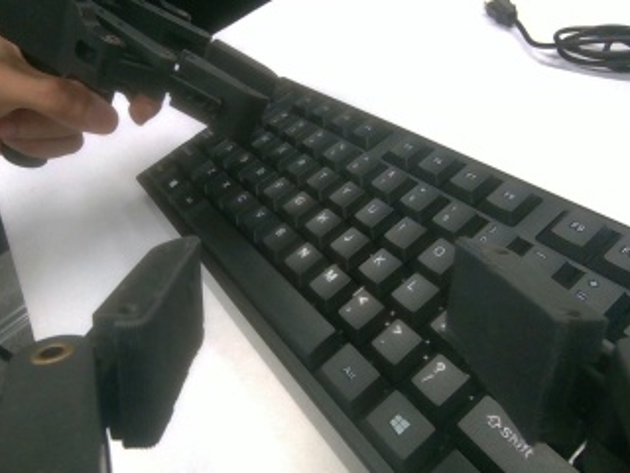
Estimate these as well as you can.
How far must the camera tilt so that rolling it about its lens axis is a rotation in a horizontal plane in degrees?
44°
